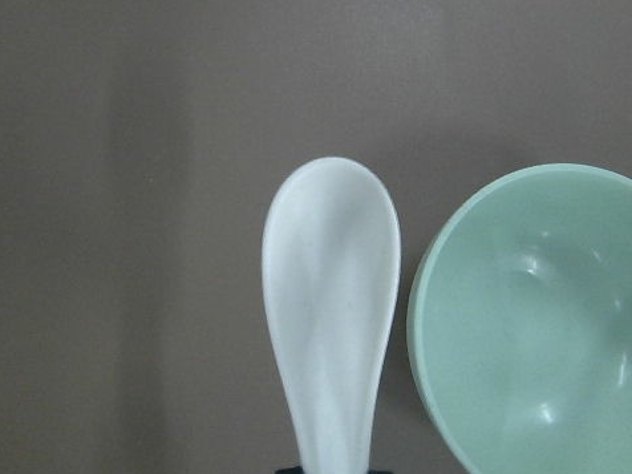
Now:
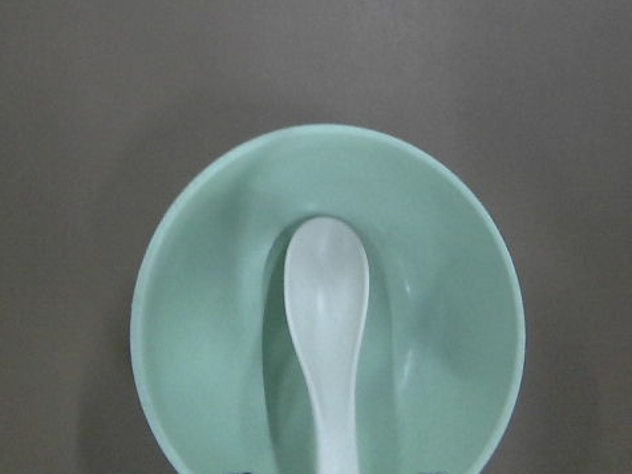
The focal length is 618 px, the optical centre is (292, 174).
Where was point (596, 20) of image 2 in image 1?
out of view
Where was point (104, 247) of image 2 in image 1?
hidden
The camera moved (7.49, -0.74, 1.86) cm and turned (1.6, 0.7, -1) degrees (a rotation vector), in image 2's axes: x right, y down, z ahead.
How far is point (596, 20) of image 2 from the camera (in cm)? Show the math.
In image 1: out of view, so can't triangulate
Depth by eye ≈ 33.2 cm
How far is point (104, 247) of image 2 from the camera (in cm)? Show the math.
In image 1: hidden, so can't triangulate
Depth by eye ≈ 26.5 cm
